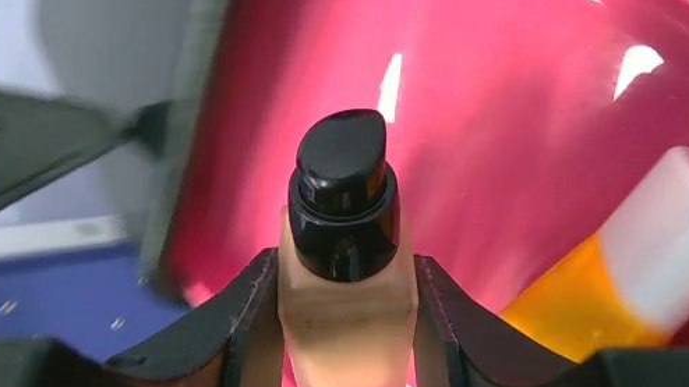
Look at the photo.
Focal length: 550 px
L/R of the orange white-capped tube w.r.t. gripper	Right
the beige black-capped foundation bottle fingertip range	1.0 inches
